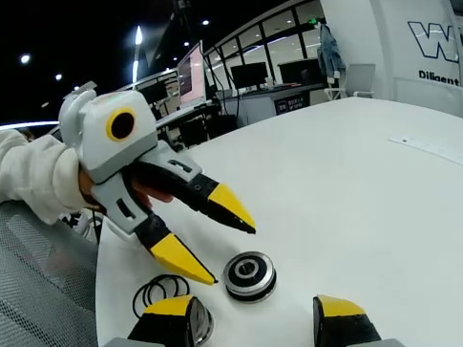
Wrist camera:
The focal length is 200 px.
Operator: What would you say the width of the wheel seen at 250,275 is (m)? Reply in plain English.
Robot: I'd say 0.041 m.
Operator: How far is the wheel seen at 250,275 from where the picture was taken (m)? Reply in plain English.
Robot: I'd estimate 0.145 m.
